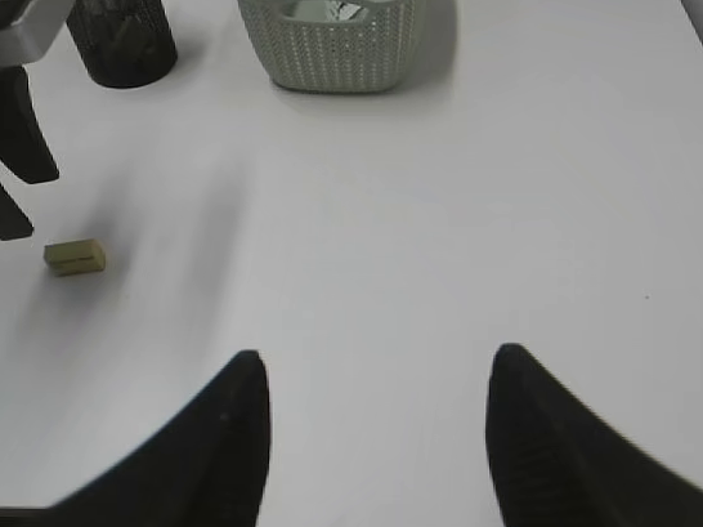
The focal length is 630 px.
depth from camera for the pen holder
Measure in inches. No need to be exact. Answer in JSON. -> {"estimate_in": 20}
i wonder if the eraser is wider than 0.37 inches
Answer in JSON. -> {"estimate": true}
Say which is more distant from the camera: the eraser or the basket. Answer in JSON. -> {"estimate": "basket"}
